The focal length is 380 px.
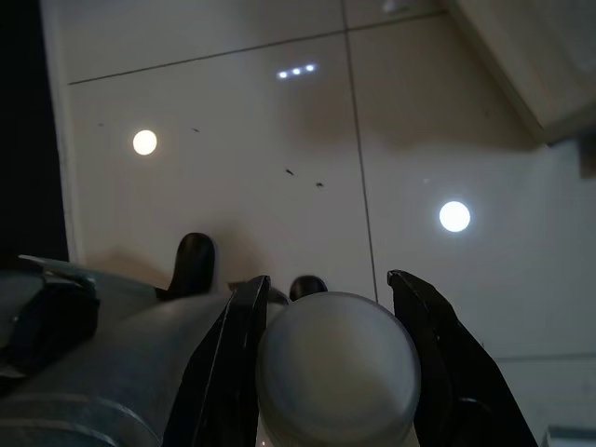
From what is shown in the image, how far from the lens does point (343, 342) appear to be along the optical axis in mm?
80

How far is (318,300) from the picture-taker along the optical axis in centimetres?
9.2

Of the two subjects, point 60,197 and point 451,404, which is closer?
point 451,404

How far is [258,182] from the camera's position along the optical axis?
629 mm

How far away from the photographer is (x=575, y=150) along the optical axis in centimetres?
53.7

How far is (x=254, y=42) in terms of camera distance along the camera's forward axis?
64.3 centimetres

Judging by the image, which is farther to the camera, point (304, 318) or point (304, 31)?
point (304, 31)

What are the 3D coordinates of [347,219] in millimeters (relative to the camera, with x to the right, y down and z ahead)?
(79, 3, 602)

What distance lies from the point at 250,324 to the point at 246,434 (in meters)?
0.022

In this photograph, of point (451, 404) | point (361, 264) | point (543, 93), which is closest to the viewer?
point (451, 404)

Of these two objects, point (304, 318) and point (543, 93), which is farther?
point (543, 93)

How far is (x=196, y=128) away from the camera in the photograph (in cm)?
65.2

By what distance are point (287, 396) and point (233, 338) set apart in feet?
0.053

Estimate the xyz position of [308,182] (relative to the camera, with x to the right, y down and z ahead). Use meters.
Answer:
(0.017, -0.056, 0.616)

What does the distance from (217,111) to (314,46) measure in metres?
0.195

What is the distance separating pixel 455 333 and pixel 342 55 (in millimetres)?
610

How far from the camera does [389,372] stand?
0.077 m

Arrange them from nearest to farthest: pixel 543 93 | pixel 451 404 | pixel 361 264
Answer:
pixel 451 404
pixel 543 93
pixel 361 264

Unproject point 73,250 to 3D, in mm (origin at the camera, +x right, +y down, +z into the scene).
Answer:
(-403, 59, 674)

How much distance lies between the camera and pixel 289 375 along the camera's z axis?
0.078m

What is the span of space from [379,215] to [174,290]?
34.6cm

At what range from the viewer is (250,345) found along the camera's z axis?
8.1 centimetres
